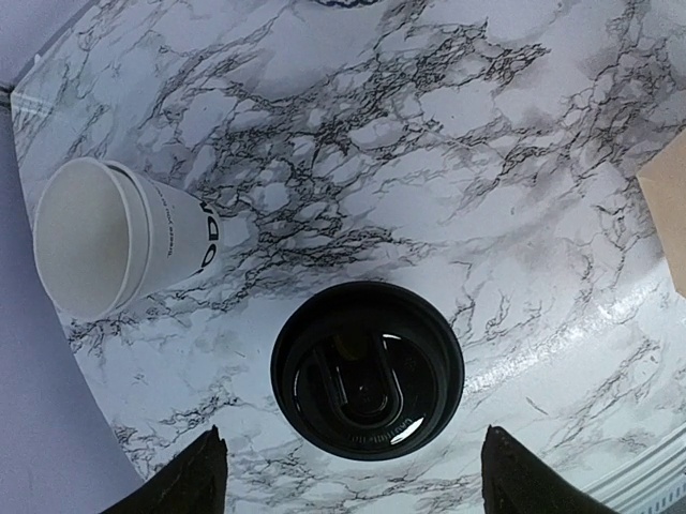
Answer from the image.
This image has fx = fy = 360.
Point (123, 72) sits 27.7 cm from the camera.
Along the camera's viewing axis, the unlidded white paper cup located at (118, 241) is 16.6 cm out.
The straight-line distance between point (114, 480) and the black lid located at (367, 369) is 39.8 cm.
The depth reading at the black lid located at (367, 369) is 14.4 cm.
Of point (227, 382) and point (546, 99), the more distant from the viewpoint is point (227, 382).
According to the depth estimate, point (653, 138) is 22.3 cm from the camera.
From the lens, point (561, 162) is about 23.8 cm away.
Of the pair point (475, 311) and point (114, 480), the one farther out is point (114, 480).
